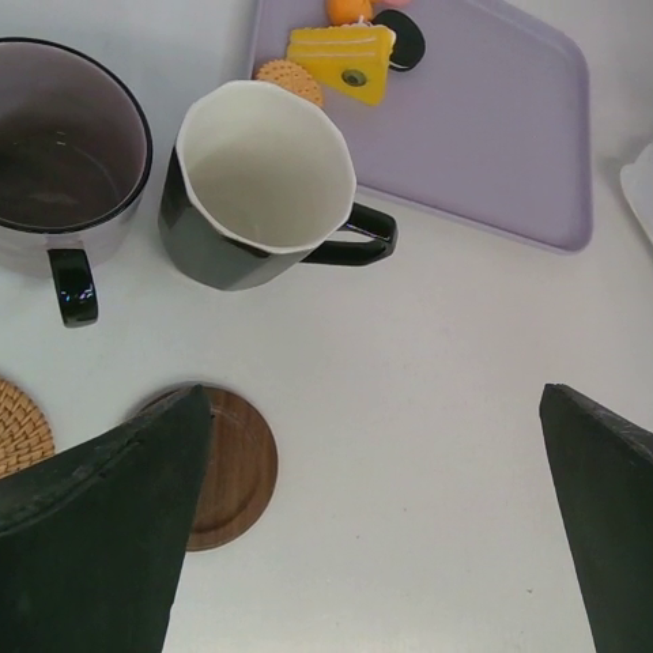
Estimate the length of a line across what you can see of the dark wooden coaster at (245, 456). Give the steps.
Actual span ≈ 8.0 cm
Edges: (228, 542), (244, 399)
Apparent span = √((244 − 228)² + (542 − 399)²) = 144 px
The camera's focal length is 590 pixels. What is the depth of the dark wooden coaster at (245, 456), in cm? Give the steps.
Depth = focal length × actual span / apparent span = 590 × 8.0 / 144 = 32.8 cm
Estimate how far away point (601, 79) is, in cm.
56.8
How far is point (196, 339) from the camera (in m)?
0.343
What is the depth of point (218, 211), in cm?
33.7
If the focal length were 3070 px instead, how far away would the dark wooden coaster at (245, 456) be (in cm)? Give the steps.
Depth = focal length × actual span / apparent span = 3070 × 8.0 / 144 = 170.6 cm
